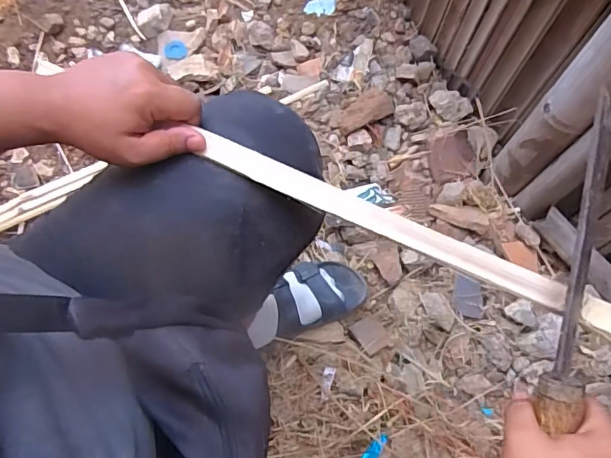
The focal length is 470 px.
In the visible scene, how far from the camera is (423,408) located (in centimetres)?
69.4

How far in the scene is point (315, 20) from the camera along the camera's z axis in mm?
940

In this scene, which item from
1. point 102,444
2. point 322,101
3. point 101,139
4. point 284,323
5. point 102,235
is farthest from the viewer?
point 322,101

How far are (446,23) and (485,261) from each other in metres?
0.622

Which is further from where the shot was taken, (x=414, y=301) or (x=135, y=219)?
(x=414, y=301)

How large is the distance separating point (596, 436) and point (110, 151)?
0.423m

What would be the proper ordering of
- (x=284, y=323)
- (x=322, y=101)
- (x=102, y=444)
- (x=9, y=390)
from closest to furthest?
(x=9, y=390), (x=102, y=444), (x=284, y=323), (x=322, y=101)

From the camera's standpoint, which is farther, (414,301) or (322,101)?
(322,101)

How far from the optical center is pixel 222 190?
412 mm

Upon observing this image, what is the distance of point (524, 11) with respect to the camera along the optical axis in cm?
73.1

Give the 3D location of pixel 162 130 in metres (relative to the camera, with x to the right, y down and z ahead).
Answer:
(-0.120, -0.082, 0.396)

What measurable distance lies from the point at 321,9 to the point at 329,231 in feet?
1.459

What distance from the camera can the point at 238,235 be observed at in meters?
0.423

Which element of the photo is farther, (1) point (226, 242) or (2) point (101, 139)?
(1) point (226, 242)

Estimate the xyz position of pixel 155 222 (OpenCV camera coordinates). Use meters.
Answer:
(-0.132, -0.005, 0.413)

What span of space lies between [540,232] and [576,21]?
30.8 centimetres

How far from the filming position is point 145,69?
1.245 ft

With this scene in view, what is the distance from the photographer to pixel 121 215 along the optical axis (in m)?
0.419

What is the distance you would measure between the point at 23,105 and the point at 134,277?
16.3 centimetres

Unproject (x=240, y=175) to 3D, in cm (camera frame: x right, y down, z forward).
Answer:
(-5.6, -4.5, 41.0)

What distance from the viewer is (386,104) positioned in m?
0.854

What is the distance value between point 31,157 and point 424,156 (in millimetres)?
729

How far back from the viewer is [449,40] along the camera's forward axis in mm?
874
